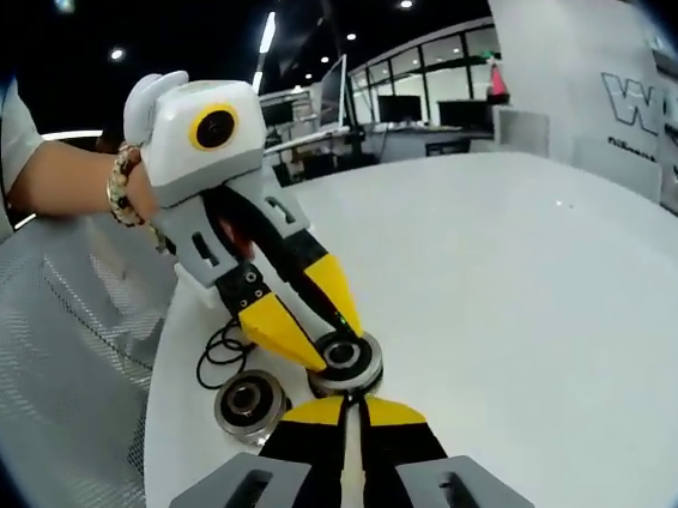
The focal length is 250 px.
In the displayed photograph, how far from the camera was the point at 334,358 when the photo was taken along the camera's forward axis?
12.2 centimetres

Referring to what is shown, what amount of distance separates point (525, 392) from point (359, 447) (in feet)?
0.307

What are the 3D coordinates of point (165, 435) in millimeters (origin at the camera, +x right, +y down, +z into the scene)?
(-115, 113, 102)

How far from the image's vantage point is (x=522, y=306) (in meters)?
0.148

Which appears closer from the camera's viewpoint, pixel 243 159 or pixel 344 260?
pixel 243 159

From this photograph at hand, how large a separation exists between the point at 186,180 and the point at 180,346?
144 mm

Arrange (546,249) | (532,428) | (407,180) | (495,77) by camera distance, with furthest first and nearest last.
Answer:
(495,77) > (407,180) > (546,249) > (532,428)

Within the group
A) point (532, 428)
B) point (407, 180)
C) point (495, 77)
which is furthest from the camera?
point (495, 77)

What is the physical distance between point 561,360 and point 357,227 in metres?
0.261

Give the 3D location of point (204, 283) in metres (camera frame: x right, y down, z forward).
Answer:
(-0.068, 0.014, 0.114)

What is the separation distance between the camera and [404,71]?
3.566 metres

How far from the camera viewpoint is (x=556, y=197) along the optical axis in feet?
1.093

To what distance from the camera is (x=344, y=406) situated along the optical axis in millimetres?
91

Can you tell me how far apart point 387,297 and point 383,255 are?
0.209 feet

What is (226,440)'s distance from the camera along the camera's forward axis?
10.3 centimetres

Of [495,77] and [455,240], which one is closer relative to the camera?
[455,240]

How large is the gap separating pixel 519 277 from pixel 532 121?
5.490 feet

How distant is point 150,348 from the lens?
595mm

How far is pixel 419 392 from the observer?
0.115 m

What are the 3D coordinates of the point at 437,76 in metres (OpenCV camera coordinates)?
(1.471, -2.828, 3.017)

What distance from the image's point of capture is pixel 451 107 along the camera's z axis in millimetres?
2938

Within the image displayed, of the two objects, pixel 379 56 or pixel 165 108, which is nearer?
pixel 165 108

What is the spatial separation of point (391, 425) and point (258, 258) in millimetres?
250
